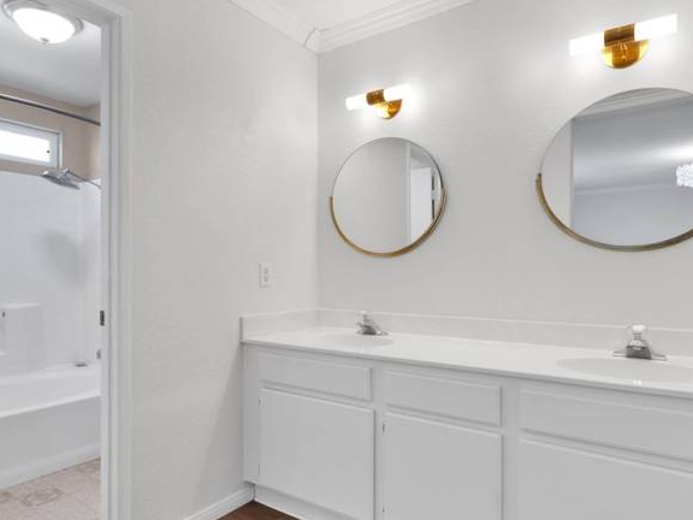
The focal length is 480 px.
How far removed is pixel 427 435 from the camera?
1.78 meters

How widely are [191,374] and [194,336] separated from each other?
6.6 inches

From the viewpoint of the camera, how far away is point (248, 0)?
2325 millimetres

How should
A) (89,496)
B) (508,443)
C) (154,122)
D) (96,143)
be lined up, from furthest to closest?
(96,143) > (89,496) > (154,122) > (508,443)

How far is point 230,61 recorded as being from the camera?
2.28 metres

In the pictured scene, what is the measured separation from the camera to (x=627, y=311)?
196 centimetres

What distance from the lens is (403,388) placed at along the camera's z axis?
6.07ft

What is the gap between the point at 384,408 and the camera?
190cm

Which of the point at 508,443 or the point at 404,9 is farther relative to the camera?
the point at 404,9

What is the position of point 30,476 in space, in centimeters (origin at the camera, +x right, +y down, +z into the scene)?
(-168, 114, 246)

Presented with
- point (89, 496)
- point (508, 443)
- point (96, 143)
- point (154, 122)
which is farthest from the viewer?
point (96, 143)

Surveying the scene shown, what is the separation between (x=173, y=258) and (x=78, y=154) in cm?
243

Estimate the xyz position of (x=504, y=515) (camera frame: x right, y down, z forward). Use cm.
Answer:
(53, 86, 163)

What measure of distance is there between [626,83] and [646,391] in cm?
124

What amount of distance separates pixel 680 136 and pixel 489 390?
4.00 feet

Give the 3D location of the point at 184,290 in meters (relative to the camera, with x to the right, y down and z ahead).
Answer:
(-0.70, 0.13, 2.03)

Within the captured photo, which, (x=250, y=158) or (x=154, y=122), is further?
(x=250, y=158)

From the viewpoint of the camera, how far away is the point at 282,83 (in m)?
2.58

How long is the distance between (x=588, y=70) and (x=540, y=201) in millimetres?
561

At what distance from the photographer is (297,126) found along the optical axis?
2.69m

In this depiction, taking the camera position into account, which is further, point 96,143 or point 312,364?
point 96,143

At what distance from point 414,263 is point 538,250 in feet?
1.96

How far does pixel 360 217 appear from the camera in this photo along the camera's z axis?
2653mm
